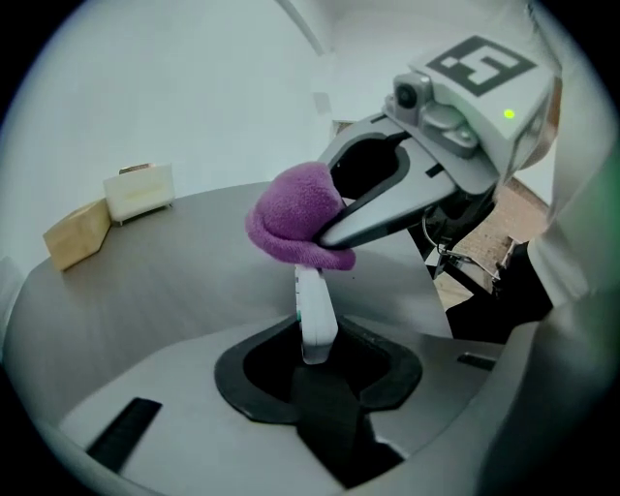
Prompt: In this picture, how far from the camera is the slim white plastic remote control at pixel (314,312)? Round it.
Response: 0.07 m.

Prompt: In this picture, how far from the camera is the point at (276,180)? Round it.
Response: 0.09 m.

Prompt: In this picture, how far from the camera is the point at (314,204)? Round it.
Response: 0.08 m.

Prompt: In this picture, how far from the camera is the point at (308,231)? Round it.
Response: 0.09 m.

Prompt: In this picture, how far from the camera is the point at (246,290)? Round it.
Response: 0.14 m.

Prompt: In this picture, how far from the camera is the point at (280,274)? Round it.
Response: 0.16 m.

